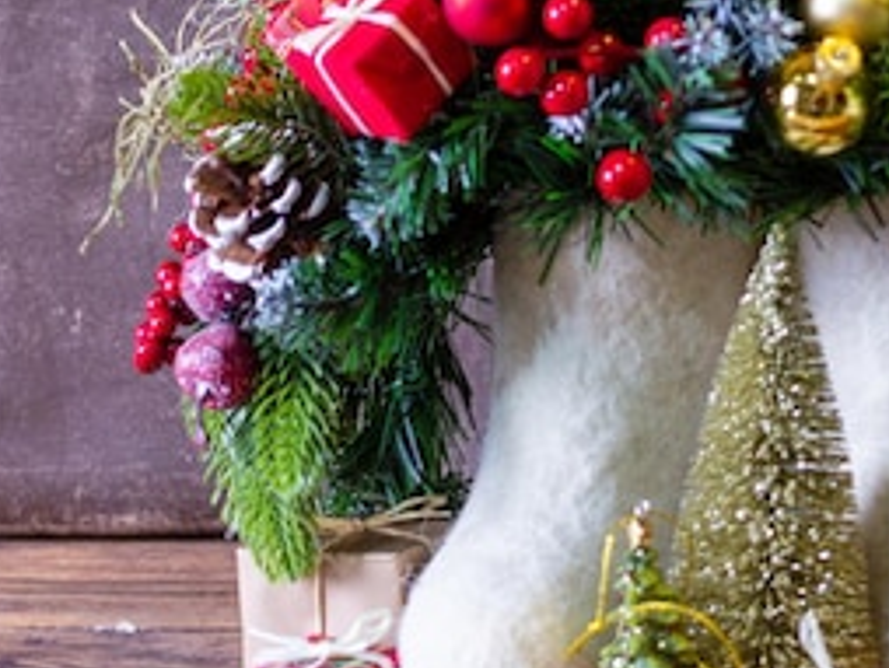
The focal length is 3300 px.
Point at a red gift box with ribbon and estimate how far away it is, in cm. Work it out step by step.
Location: (372, 50)
Opposite edges: (281, 8), (456, 89)
Apparent span = √((456 - 281)² + (89 - 8)²) = 193 px
Real span ≈ 6.0 cm
Distance from the camera = focal length · real span / apparent span = 3300 · 6.0 / 193 = 102.6 cm
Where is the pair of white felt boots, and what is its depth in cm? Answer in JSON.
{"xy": [638, 445], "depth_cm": 107.6}
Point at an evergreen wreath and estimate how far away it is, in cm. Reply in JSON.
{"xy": [775, 96], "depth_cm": 102.3}
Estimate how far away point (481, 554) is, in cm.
106.3
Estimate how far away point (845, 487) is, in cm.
106.4
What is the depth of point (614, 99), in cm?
103.2
